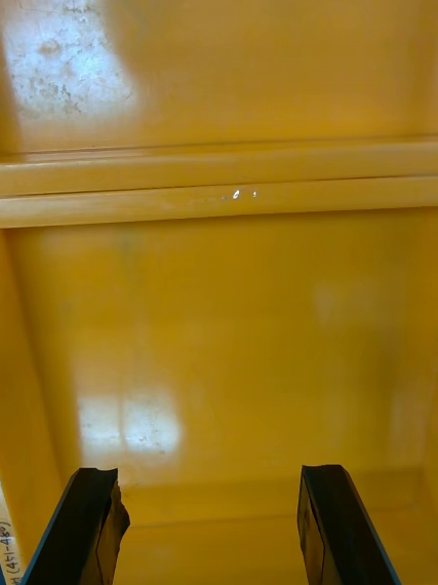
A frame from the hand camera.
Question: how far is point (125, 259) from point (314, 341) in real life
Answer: 5.7 inches

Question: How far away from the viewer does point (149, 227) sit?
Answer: 10.3 inches

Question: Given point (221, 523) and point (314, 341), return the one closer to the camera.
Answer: point (314, 341)

